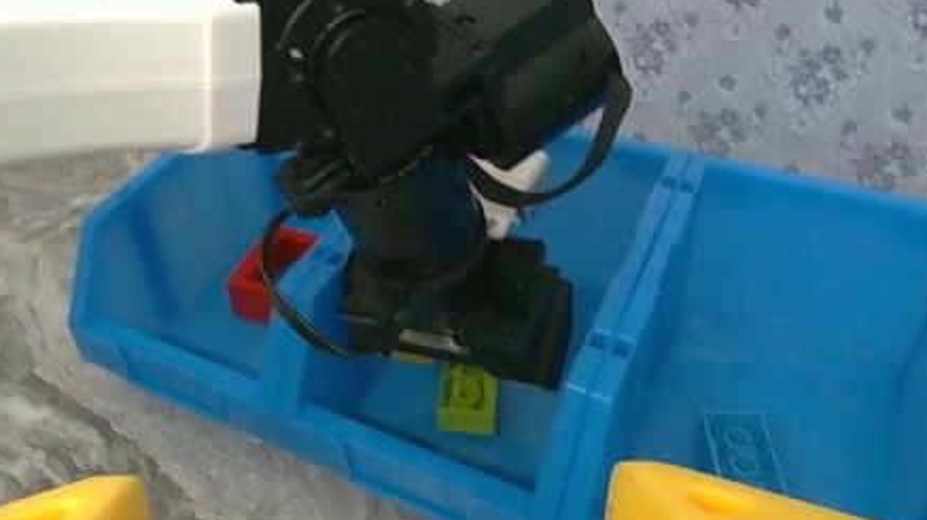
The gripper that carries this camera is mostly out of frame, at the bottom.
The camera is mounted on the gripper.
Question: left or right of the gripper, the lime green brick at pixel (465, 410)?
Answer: right

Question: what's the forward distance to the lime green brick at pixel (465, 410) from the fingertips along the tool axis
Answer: roughly 0.298 m

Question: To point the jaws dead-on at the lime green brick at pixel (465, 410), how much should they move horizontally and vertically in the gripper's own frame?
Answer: right 0.055 m / down 0.235 m

